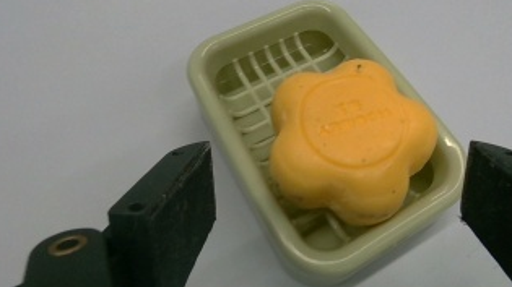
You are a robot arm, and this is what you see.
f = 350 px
Could you tell me the width of the orange flower-shaped soap bar @ 350,143?
Options: 4.0 cm | 6.2 cm
6.2 cm
Which one is closer to the lens, the pale green soap dish @ 218,59 or the orange flower-shaped soap bar @ 350,143, in this image?
Options: the orange flower-shaped soap bar | the pale green soap dish
the orange flower-shaped soap bar
